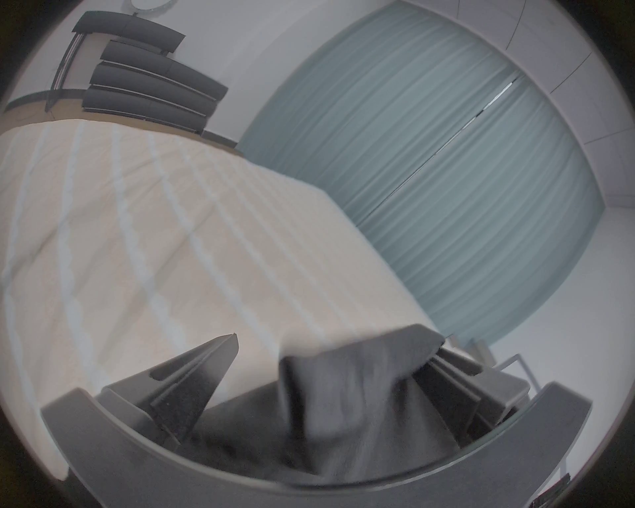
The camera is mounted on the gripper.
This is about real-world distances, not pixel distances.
Pixel (248, 170) from pixel (193, 233), distance?
Answer:
14 in
I'd like to know which is nearer the camera: pixel (193, 233) or pixel (437, 116).
Answer:
pixel (193, 233)
If you stretched a string from pixel (247, 177) straight to pixel (220, 269), how long would it be?
Answer:
13 in
